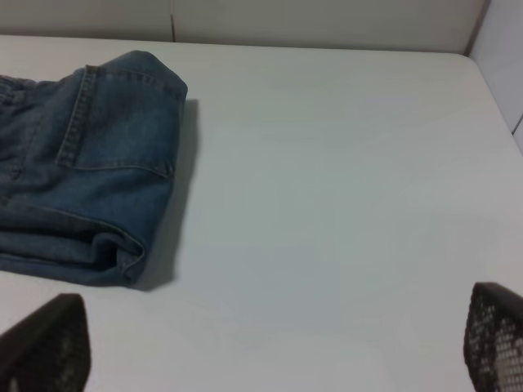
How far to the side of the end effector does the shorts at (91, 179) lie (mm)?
Close to 149 millimetres left.

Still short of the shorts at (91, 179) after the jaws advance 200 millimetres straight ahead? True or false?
true

